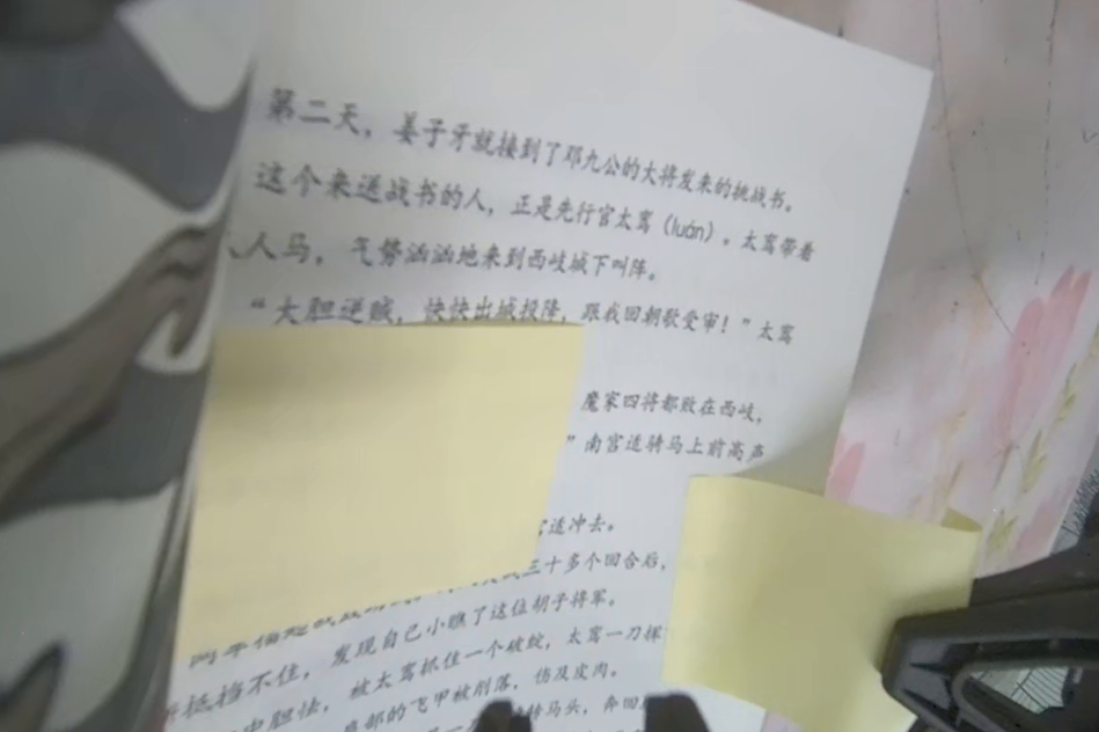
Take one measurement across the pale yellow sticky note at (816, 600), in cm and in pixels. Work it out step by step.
Physical span ≈ 5.4 cm
Opposite edges: (788, 721), (839, 502)
Span in pixels = √((839 - 788)² + (721 - 502)²) = 225 px
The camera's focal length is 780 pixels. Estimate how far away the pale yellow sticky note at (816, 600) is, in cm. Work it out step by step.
Depth = focal length · physical span / span in pixels = 780 · 5.4 / 225 = 18.7 cm
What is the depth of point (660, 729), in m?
0.087
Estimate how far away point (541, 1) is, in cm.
12.4
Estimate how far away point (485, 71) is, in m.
0.122
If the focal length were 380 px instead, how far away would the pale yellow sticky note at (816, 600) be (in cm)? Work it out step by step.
Depth = focal length · physical span / span in pixels = 380 · 5.4 / 225 = 9.1 cm
